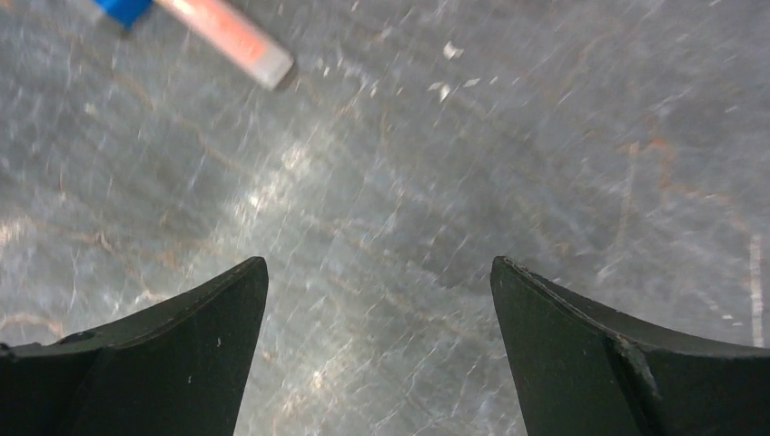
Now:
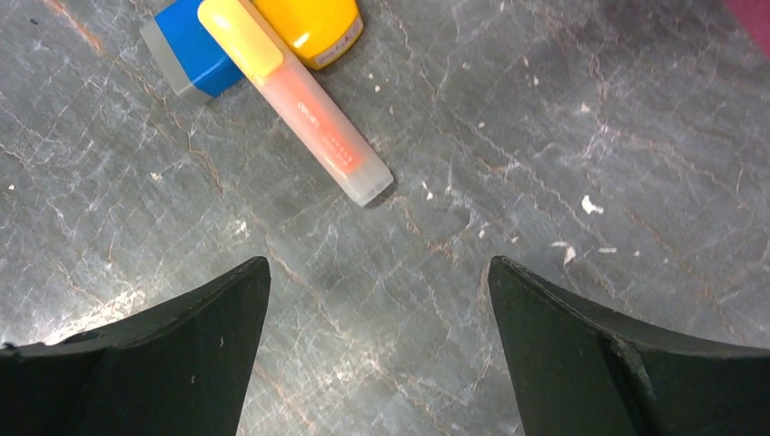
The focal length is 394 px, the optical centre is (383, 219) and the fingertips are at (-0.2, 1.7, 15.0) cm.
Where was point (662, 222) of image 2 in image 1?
[506, 52]
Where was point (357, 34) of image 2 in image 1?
out of view
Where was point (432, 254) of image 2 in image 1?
[339, 117]
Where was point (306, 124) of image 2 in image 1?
[208, 23]
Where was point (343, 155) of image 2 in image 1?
[245, 46]
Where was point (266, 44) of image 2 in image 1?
out of view
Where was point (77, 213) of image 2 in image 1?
[22, 157]
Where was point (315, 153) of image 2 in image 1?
[222, 48]
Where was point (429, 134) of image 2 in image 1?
[315, 22]
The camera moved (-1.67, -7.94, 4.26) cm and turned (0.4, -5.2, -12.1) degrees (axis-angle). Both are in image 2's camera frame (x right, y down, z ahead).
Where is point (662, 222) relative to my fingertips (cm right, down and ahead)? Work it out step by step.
Match in image 1: (506, 52)
Lens distortion: small
Without the rotation = (506, 52) rotated by (-0.4, 5.2, 12.1) degrees = (580, 83)
Parallax in y = 83 - 222 = -139 px
Pixels from centre = 83 - 219 = -136 px
Depth = (focal length * move down - pixels from centre * move ahead) / parallax = (394 * (-7.94) - (-136) * 4.26) / (-139) = (-3128.36 - (-579.36)) / (-139) = -2549 / (-139) = 18.3 cm
Right of the camera ~ 13.1 cm
Down from the camera ~ 0.2 cm
From the fingertips = (right, down, depth) - fingertips = (13.1, 0.2, 18.3) - (-0.2, 1.7, 15.0) = (13.3, -1.5, 3.3) cm
Between the fingers? no
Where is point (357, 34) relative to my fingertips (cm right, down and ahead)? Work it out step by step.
Match in image 1: out of view, so can't triangulate
Estimated depth ~ 19.3 cm
Right of the camera = (x - centre x) * depth / focal length = (357 - 383) * 19.3 / 394 = -1.3 cm
Down from the camera = (y - centre y) * depth / focal length = (34 - 219) * 19.3 / 394 = -9.1 cm
From the fingertips = (right, down, depth) - fingertips = (-1.3, -9.1, 19.3) - (-0.2, 1.7, 15.0) = (-1.1, -10.8, 4.3) cm
Between the fingers? no
